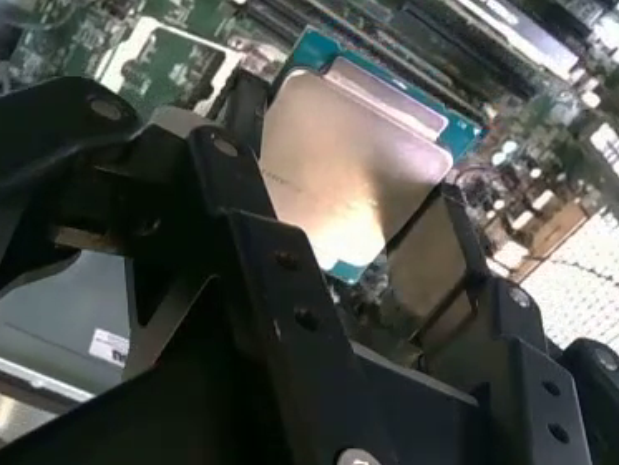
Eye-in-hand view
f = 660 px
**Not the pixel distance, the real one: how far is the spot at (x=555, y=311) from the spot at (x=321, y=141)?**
0.263 meters

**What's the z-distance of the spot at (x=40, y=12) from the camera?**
0.333 meters

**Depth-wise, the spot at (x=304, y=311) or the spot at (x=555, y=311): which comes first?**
the spot at (x=304, y=311)

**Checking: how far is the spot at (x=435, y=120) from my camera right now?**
0.138 meters

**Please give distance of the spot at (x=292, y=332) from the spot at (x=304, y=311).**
0.006 meters

